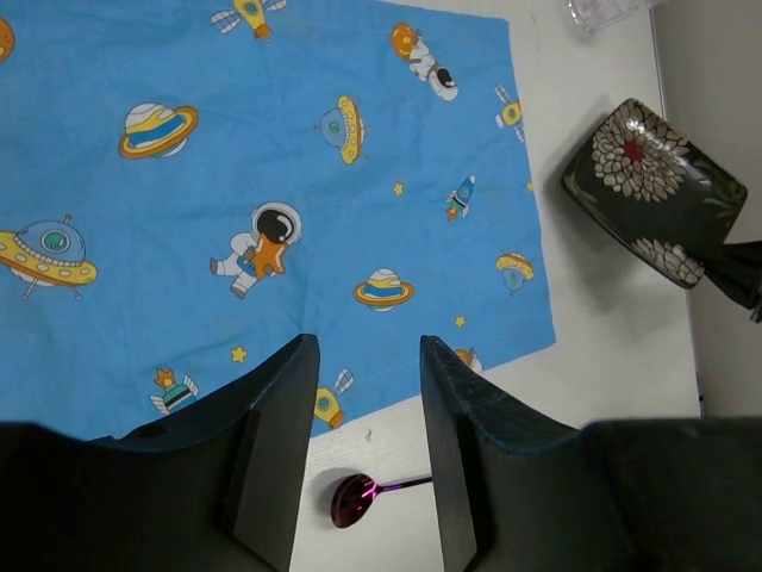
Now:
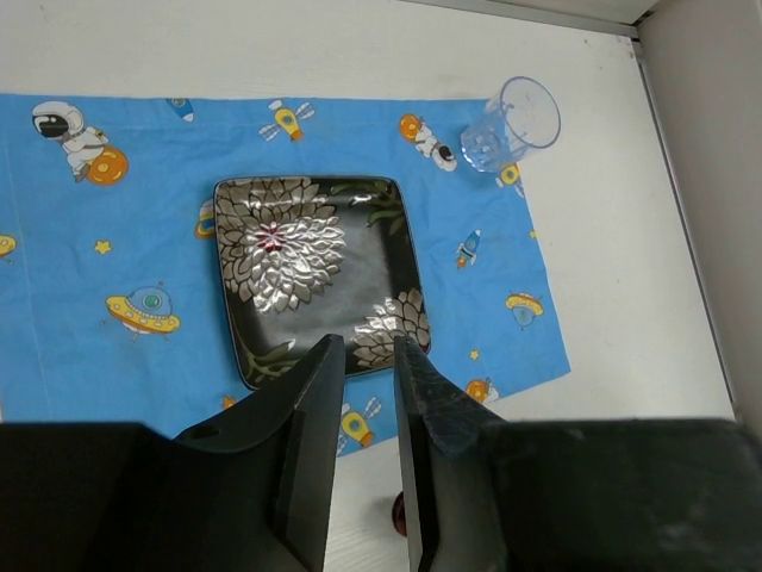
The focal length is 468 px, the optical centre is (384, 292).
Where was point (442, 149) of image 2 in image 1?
[441, 72]
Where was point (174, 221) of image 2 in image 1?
[89, 130]
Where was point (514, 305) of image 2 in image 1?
[505, 267]
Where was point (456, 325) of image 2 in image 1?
[443, 288]
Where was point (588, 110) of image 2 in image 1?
[597, 48]
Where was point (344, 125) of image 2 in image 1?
[324, 26]
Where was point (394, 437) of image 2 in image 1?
[367, 416]
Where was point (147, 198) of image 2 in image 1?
[46, 93]
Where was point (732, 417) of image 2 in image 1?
[694, 389]
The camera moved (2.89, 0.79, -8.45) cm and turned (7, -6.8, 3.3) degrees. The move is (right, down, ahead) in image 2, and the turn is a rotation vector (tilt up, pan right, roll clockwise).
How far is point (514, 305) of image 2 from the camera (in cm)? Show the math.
In image 1: (505, 267)
Lens distortion: small
With the camera's turn undone = (505, 267) rotated by (-7, 6.8, -3.3) degrees = (566, 316)
Parallax in x = 566 - 514 = 52 px
Pixels from centre = 566 - 384 = 182 px
Depth = (focal length * move right - pixels from centre * move ahead) / parallax = (468 * 2.89 - 182 * (-8.45)) / 52 = (1352.52 - (-1537.9)) / 52 = 2890.42 / 52 = 55.6 cm
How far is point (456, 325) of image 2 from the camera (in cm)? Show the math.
In image 1: (443, 288)
Lens distortion: small
With the camera's turn undone = (443, 288) rotated by (-7, 6.8, -3.3) degrees = (502, 341)
Parallax in x = 502 - 456 = 46 px
Pixels from centre = 502 - 384 = 118 px
Depth = (focal length * move right - pixels from centre * move ahead) / parallax = (468 * 2.89 - 118 * (-8.45)) / 46 = (1352.52 - (-997.1)) / 46 = 2349.62 / 46 = 51.1 cm
